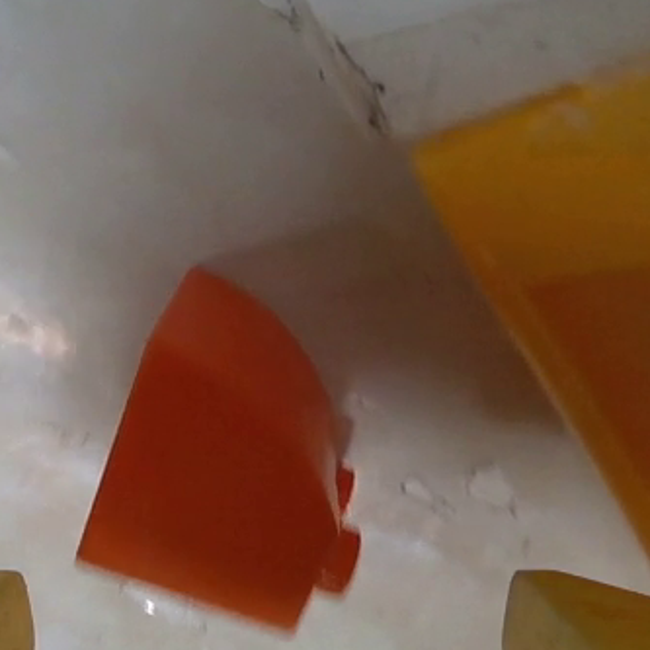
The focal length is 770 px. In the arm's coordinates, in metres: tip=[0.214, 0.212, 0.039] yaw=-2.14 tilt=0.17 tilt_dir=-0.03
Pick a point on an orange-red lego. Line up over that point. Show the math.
Orange-red lego: at (217, 457)
Going straight down, the gripper lands at: (269, 608)
Offset right in the image ≈ -0.006 m
Offset up in the image ≈ 0.021 m
Image right, in the arm's axes = (cos(yaw), sin(yaw)) = (cos(-2.14), sin(-2.14)) = (-0.539, -0.842)
Image up, in the arm's axes = (-sin(yaw), cos(yaw)) = (0.842, -0.539)
Move = offset right × image right + offset up × image up = -0.006 × (-0.539, -0.842) + 0.021 × (0.842, -0.539) = (0.021, -0.006) m
Target = tip + move = (0.214, 0.212) + (0.021, -0.006) = (0.235, 0.206) m
Distance to move = √(0.021² + (-0.006)²) = 0.022 m
Lined up before moving (within 0.02 m)? 0.022 ≥ 0.02, so no
